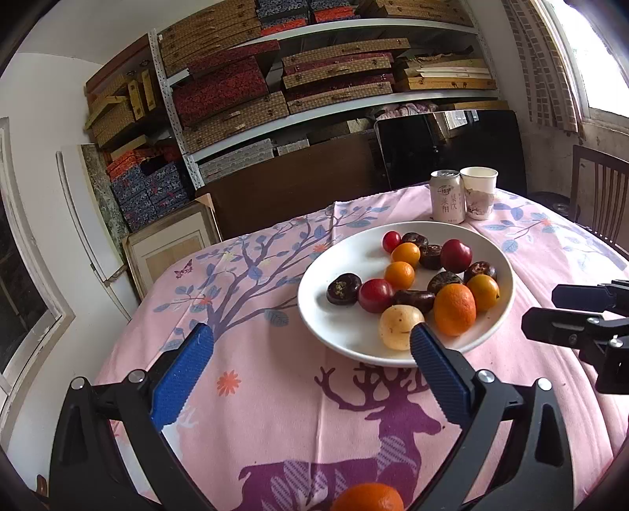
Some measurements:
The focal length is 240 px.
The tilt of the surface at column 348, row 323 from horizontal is 7 deg.
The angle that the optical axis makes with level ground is 28 deg.
